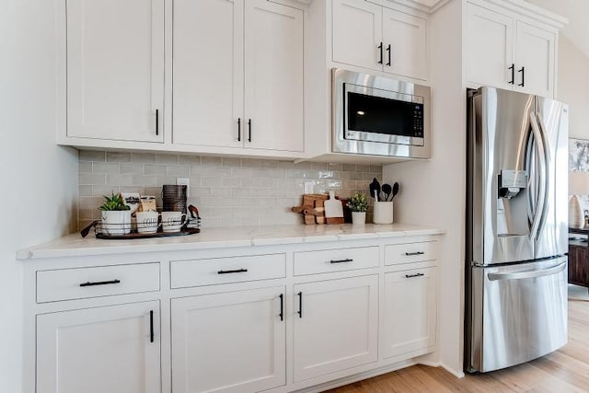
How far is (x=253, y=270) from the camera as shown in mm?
1492

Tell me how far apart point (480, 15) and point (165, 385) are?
2812mm

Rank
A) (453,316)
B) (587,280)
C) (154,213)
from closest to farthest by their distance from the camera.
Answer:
(154,213) → (453,316) → (587,280)

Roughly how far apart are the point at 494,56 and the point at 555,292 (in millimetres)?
1687

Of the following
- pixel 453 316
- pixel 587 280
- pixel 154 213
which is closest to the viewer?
pixel 154 213

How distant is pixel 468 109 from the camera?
1.86 meters

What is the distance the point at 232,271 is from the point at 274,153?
808 millimetres

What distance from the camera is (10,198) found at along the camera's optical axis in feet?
3.53

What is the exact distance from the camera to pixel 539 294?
198cm

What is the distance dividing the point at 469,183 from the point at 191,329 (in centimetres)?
180

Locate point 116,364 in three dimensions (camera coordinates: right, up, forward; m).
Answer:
(-0.78, -0.73, 1.29)

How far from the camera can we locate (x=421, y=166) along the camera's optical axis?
7.04 ft

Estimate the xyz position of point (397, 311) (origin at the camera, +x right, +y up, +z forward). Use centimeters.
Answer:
(65, -73, 187)

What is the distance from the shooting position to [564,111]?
2.08m

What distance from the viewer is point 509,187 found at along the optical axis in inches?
73.4

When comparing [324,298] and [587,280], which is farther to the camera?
[587,280]

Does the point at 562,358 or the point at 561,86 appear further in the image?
the point at 561,86

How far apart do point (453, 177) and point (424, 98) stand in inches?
23.0

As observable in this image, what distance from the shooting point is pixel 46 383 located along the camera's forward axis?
120 centimetres

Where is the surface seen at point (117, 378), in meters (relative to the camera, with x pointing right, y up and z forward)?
(-0.77, -0.79, 1.29)

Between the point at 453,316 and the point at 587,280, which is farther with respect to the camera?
the point at 587,280

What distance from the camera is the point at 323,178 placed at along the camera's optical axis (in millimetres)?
2377

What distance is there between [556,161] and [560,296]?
96cm
